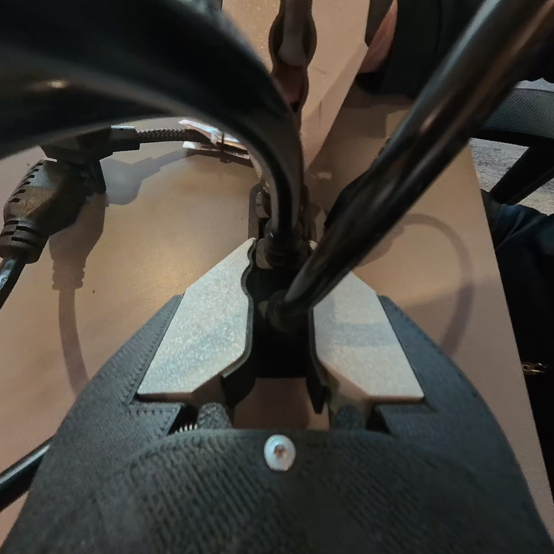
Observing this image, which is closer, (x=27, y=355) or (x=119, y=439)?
(x=119, y=439)

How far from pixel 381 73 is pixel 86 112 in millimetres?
273

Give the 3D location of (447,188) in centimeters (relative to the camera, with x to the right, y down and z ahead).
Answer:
(13.9, -7.3, 21.0)

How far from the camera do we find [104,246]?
0.176m

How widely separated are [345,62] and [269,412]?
17.4 cm

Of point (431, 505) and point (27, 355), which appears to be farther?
point (27, 355)

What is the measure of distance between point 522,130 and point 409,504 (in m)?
0.439

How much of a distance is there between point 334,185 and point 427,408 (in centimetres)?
17.6

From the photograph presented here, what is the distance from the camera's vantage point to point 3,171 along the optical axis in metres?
0.188

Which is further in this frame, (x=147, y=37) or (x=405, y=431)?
(x=405, y=431)

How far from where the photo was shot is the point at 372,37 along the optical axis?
0.353ft

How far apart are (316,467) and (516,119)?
0.451 m

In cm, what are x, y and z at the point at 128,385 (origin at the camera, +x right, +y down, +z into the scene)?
(-3.6, 2.6, 6.7)

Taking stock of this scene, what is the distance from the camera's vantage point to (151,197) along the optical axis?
190mm

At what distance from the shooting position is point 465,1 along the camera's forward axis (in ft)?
0.636

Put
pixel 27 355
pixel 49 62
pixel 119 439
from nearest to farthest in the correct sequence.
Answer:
pixel 49 62 → pixel 119 439 → pixel 27 355

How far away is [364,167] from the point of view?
212mm

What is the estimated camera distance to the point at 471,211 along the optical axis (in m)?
0.204

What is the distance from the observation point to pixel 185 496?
0.152ft

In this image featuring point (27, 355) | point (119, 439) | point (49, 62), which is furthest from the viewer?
point (27, 355)

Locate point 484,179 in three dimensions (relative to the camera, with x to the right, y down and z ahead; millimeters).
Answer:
(957, -455, 1184)

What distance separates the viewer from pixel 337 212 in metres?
0.194

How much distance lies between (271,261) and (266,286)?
0.036 feet
